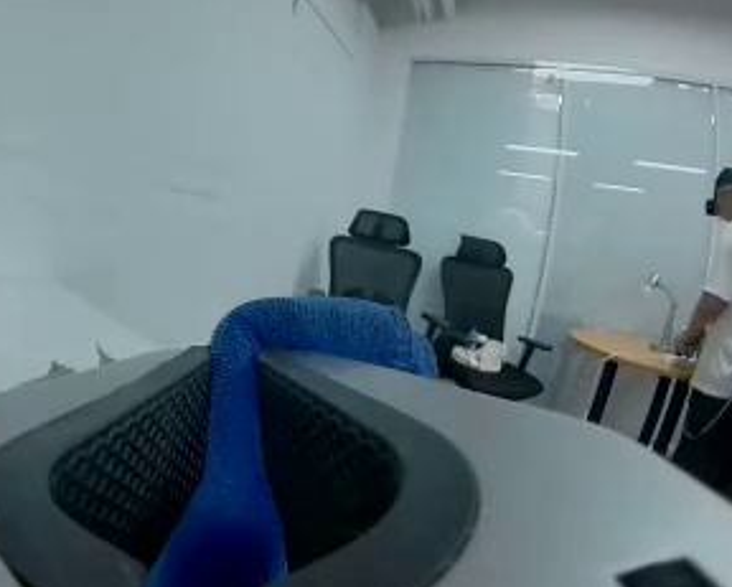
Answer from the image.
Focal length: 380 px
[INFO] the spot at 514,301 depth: 2.67 m
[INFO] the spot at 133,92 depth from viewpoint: 0.81 m
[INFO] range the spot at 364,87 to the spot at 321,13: 0.85 m
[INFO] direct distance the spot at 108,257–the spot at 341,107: 1.75 m
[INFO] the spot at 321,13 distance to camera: 1.65 m
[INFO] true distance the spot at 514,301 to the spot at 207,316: 1.97 m
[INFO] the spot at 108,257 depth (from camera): 0.94 m
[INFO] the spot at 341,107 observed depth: 2.19 m
